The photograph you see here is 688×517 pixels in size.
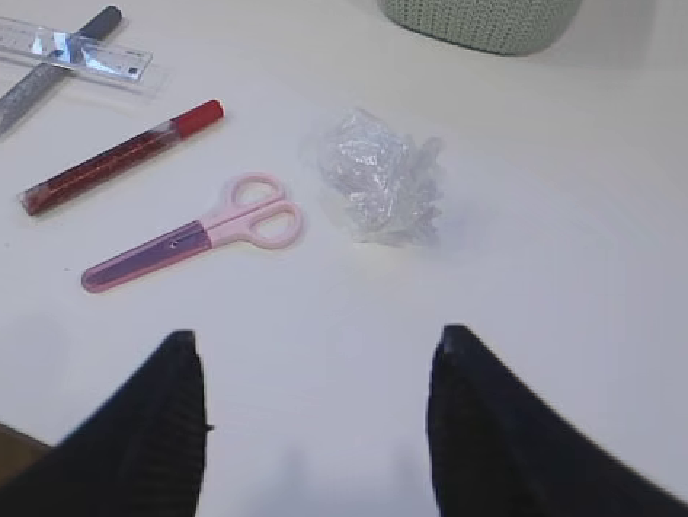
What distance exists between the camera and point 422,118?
46.6cm

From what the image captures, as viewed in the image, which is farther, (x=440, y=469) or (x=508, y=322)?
(x=508, y=322)

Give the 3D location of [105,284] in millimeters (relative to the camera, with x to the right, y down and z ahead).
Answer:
(-125, 14, 374)

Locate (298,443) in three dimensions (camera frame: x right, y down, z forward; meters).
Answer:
(-0.021, 0.086, 0.343)

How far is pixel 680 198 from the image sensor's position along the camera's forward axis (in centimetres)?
44.6

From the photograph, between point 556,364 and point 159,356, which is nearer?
point 159,356

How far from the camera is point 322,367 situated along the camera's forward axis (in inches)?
14.34

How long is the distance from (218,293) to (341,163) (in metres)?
0.10

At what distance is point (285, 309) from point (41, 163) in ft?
0.57

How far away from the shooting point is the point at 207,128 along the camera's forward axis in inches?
17.46

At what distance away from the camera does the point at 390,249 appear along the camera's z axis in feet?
1.33

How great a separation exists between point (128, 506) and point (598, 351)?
34.5cm

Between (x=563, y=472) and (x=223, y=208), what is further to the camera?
(x=223, y=208)

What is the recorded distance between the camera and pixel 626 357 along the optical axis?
38.4 centimetres

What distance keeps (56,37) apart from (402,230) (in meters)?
0.26

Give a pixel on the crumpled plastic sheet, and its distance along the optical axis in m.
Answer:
[380, 175], 0.397 m

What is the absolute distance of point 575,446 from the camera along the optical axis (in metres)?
0.09

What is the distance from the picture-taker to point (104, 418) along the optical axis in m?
0.09
